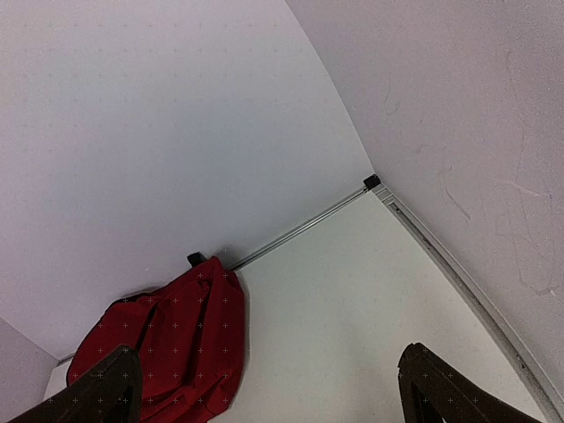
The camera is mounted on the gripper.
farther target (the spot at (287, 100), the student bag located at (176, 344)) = The spot at (287, 100)
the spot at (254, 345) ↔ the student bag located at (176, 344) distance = 125 mm
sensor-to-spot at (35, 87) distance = 400 mm
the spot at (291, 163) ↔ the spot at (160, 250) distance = 333 mm
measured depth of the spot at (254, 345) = 438 mm
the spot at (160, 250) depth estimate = 618 mm
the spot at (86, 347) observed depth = 526 mm
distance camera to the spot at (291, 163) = 565 mm
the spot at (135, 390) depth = 80 mm
